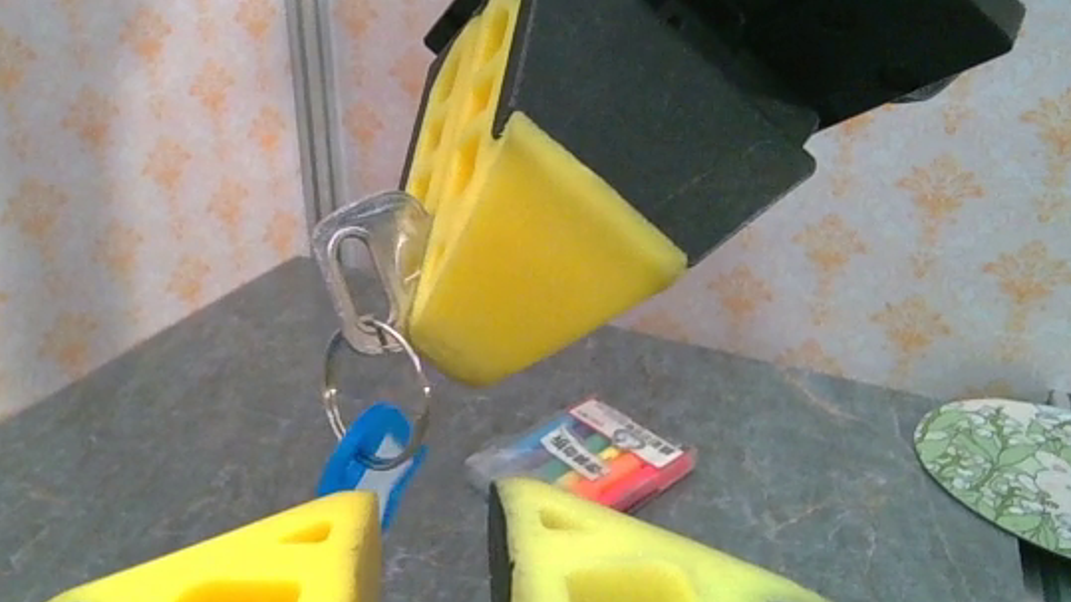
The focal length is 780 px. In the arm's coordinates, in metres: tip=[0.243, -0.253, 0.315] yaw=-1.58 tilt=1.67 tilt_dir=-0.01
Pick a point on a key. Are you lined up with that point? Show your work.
Key: pixel (364, 261)
Where the gripper would land if it went straight down: below the image
Offset right in the image ≈ -0.010 m
Offset up in the image ≈ 0.037 m
Image right, in the arm's axes = (cos(yaw), sin(yaw)) = (cos(-1.58), sin(-1.58)) = (-0.009, -1.000)
Image up, in the arm's axes = (-sin(yaw), cos(yaw)) = (1.000, -0.009)
Move = offset right × image right + offset up × image up = -0.010 × (-0.009, -1.000) + 0.037 × (1.000, -0.009) = (0.037, 0.010) m
New position = tip + move = (0.243, -0.253) + (0.037, 0.010) = (0.280, -0.243) m
Distance to move = √(0.037² + 0.010²) = 0.038 m
Lined up (within 0.02 m)? 0.038 ≥ 0.02, so no
